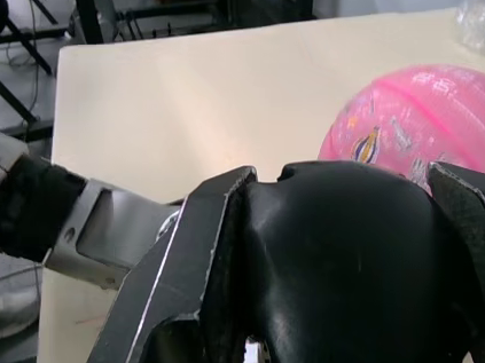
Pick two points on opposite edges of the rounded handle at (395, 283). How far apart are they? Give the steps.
Real size ≈ 3.7 cm
Endpoints: (248, 291), (476, 280)
Size in the image = √((476 − 248)² + (291 − 280)²) = 228 px
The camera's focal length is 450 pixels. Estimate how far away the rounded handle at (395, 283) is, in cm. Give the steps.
Distance from the camera = focal length × real size / size in the image = 450 × 3.7 / 228 = 7.3 cm
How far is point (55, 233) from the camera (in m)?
0.261
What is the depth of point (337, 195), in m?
0.080
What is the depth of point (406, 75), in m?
0.309
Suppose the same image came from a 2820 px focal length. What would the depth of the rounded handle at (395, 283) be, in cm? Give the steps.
Distance from the camera = focal length × real size / size in the image = 2820 × 3.7 / 228 = 45.8 cm
